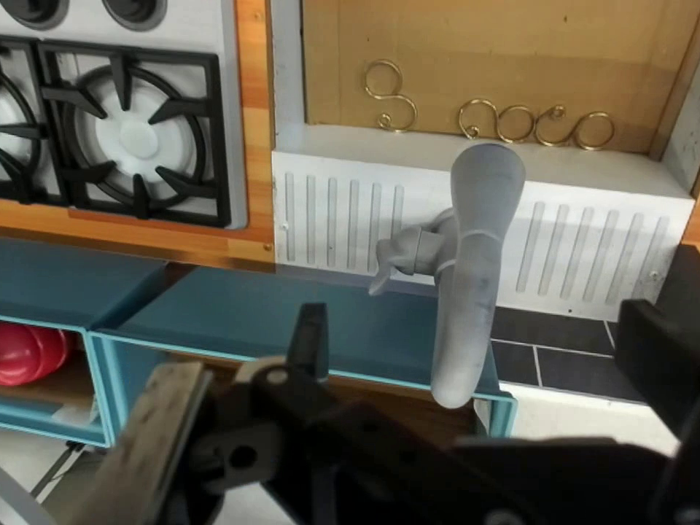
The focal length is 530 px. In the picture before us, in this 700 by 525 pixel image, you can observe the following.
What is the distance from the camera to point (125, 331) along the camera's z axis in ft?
1.230

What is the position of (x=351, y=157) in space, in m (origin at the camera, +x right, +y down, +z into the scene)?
(0.001, -0.084, 0.431)

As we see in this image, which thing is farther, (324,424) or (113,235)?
(113,235)

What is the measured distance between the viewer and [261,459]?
116 millimetres

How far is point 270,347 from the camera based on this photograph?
36.3 cm

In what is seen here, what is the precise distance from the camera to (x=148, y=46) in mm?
420

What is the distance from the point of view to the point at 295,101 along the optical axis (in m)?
0.478

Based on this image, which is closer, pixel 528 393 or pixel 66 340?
pixel 528 393

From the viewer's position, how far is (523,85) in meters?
0.461

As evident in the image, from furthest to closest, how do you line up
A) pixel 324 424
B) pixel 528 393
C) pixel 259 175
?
pixel 259 175, pixel 528 393, pixel 324 424

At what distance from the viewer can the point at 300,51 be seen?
1.554 ft

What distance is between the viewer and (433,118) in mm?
493

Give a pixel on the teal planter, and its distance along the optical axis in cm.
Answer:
(234, 305), 41.9 cm

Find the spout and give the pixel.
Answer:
(463,320)

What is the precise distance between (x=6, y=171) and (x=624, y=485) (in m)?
0.534

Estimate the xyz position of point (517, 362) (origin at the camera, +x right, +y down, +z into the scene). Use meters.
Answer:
(0.125, 0.075, 0.391)

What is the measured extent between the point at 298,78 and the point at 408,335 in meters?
0.251

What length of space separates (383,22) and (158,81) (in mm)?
195

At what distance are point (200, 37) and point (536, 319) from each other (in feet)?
1.118
